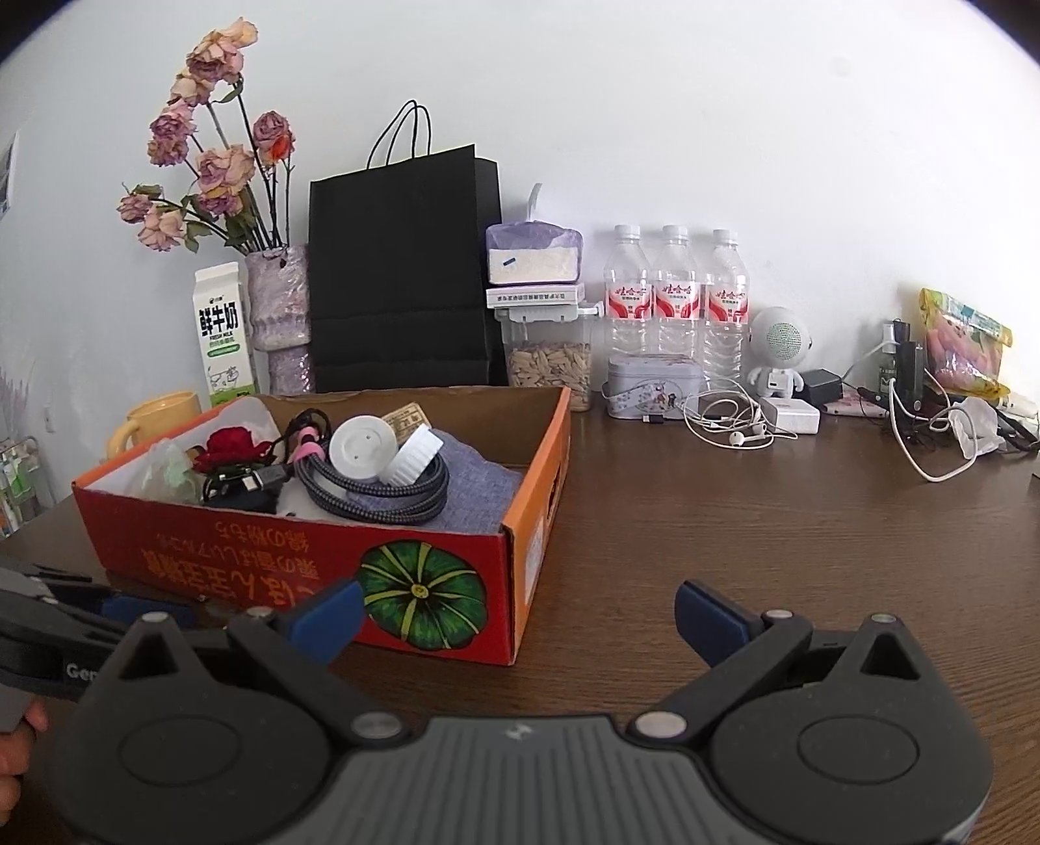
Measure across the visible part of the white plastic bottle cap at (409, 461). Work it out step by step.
Actual size: about 3.5 cm
Endpoints: (390, 485), (432, 433)
Apparent size = sqrt((432 - 390)^2 + (485 - 433)^2) = 67 px
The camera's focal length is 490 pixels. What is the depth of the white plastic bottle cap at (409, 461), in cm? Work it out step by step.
Distance = focal length * actual size / apparent size = 490 * 3.5 / 67 = 25.6 cm
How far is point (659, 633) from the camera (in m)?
0.214
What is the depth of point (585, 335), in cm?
52.7
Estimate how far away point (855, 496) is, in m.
0.326
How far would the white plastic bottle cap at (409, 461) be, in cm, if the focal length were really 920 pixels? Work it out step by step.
Distance = focal length * actual size / apparent size = 920 * 3.5 / 67 = 48.1 cm
